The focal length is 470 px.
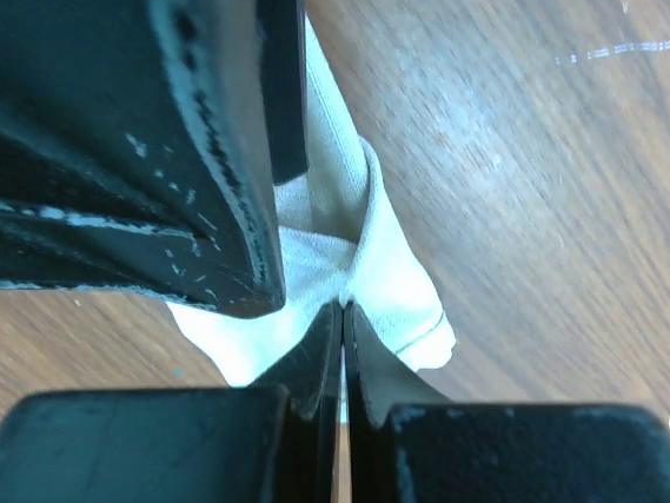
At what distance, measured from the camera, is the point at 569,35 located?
14.5 centimetres

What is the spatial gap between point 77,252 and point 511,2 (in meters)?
0.14

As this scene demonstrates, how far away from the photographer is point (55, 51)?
40 mm

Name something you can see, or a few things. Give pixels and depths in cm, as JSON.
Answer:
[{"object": "napkin", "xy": [399, 283], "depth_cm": 15.5}]

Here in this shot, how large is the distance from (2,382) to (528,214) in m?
0.22

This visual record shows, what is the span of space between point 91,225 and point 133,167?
0.62 inches

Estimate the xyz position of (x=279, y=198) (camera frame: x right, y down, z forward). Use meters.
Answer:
(-0.018, -0.018, 0.156)

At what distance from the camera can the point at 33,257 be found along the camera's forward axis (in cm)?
7.0

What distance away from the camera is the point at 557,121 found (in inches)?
6.06

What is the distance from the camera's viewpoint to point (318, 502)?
0.212 feet

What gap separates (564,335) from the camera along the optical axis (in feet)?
0.60

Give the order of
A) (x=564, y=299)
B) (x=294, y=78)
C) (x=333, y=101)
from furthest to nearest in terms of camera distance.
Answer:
1. (x=564, y=299)
2. (x=333, y=101)
3. (x=294, y=78)

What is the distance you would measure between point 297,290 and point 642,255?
130 mm

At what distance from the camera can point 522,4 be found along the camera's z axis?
0.465 ft

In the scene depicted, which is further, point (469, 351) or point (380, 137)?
point (469, 351)

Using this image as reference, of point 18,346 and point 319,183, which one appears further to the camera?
point 18,346

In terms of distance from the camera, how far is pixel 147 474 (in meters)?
0.03

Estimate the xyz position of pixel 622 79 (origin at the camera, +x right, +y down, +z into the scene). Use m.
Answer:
(0.095, -0.057, 0.149)
